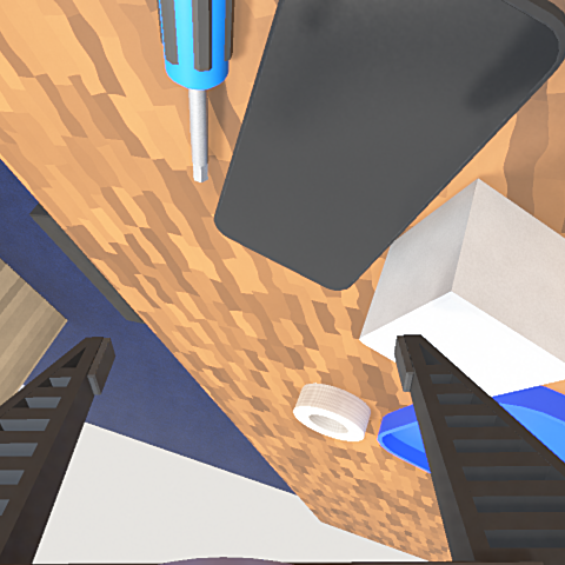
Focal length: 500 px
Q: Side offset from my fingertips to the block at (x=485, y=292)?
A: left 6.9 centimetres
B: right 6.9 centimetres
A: B: right 6.9 centimetres
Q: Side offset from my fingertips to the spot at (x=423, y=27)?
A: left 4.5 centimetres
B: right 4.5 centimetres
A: B: right 4.5 centimetres
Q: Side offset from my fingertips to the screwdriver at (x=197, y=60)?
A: left 1.7 centimetres
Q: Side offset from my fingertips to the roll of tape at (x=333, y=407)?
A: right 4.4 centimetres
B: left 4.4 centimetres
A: A: right 4.4 centimetres
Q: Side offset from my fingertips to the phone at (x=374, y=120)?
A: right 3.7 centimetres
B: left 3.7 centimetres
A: A: right 3.7 centimetres
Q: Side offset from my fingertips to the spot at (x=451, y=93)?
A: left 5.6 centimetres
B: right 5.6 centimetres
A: B: right 5.6 centimetres
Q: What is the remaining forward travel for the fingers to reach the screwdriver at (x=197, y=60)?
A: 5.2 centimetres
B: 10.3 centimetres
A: A: 5.2 centimetres
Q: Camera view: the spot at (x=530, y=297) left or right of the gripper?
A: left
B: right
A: B: right
